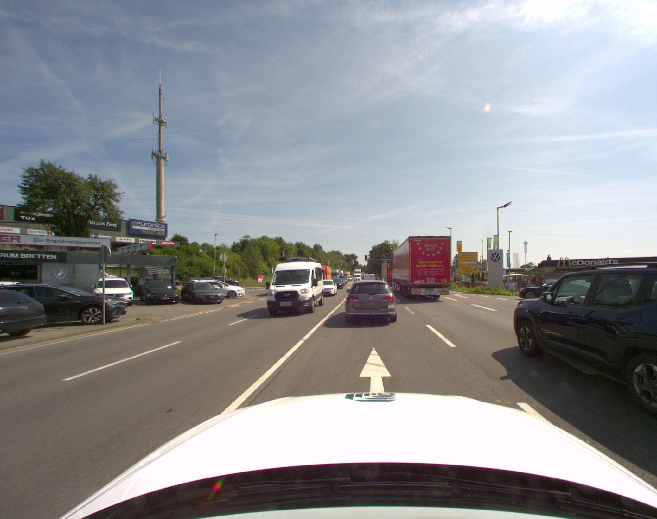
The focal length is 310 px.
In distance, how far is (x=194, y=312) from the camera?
17.6 m

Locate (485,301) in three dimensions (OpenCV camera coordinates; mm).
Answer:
(9054, 2395, 16509)

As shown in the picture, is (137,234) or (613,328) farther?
(137,234)

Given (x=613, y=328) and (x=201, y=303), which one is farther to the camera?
(x=201, y=303)

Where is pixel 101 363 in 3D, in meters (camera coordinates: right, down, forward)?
(-4.47, 2.08, 6.66)

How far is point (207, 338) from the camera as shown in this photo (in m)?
8.78

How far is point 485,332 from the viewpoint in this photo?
769cm

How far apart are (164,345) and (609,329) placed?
29.7 ft

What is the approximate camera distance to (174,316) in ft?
52.0

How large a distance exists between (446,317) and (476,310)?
8.52 ft

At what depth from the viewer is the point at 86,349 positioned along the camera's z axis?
822cm

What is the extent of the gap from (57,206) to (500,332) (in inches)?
2044

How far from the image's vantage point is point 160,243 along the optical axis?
231 ft

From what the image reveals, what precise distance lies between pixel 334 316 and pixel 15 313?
9348 millimetres

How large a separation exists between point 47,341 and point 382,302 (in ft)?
31.7

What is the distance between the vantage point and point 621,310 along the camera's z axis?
322cm

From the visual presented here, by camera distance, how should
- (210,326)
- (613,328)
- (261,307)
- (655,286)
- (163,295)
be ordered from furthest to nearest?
(163,295) > (261,307) > (210,326) > (613,328) > (655,286)

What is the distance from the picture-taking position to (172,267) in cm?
2595

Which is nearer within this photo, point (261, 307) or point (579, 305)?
point (579, 305)

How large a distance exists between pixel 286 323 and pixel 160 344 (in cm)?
377

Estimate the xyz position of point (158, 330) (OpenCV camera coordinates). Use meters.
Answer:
(-5.65, 2.39, 11.11)

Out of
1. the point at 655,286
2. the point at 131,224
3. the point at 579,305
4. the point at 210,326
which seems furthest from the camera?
the point at 131,224

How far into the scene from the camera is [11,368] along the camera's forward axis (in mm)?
6700
